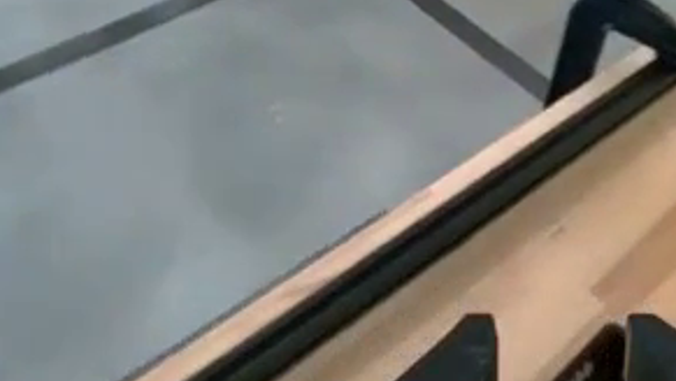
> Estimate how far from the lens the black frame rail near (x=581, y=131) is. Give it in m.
Approximately 0.470 m
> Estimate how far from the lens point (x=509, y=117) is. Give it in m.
Approximately 1.670 m
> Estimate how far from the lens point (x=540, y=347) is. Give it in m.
Approximately 0.389 m
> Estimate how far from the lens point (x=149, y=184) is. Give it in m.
Approximately 1.597 m
